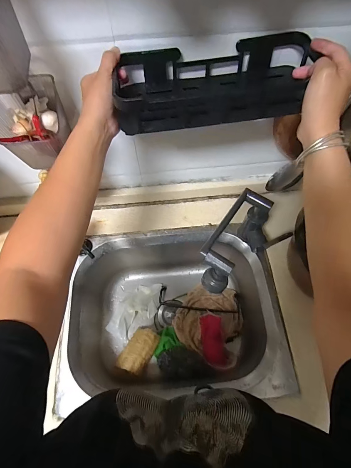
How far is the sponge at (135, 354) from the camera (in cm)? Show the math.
Opposite edges: (153, 330), (125, 371)
Physical size ≈ 14.1 cm
Size in pixels = √((153 - 125)² + (371 - 330)²) = 50 px
Focal length ≈ 260 px
Depth = focal length × physical size / size in pixels = 260 × 14.1 / 50 = 73.3 cm
